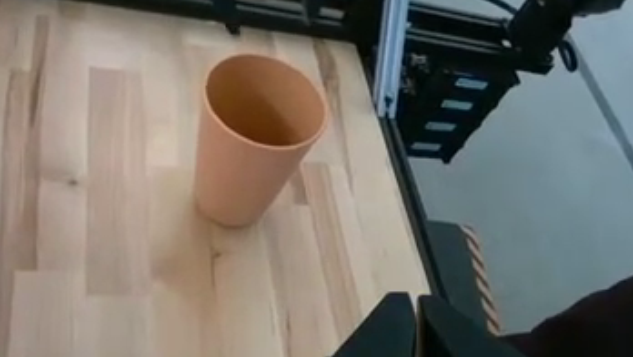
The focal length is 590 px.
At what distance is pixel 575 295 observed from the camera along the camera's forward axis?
1.76m

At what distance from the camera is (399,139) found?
61.4cm

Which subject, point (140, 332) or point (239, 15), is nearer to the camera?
point (140, 332)

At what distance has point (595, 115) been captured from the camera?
2.39 m

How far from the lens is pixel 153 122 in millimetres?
522

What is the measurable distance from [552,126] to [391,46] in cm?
181.8

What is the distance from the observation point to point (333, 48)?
668mm

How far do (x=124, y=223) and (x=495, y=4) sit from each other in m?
0.60

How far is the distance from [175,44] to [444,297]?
0.35 m

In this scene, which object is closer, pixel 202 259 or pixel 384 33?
pixel 202 259

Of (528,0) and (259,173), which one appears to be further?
(528,0)

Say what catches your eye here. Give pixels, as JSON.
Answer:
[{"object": "orange-brown cup", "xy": [259, 137]}]

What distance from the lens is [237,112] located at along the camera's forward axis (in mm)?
458

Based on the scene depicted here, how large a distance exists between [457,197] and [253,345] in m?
1.49

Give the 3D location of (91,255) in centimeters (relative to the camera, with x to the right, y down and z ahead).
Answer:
(-16.0, 5.6, 43.2)

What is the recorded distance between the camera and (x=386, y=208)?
1.808 feet

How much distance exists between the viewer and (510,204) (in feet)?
6.25

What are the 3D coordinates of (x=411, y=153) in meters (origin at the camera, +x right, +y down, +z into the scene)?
(0.141, -0.035, 0.858)
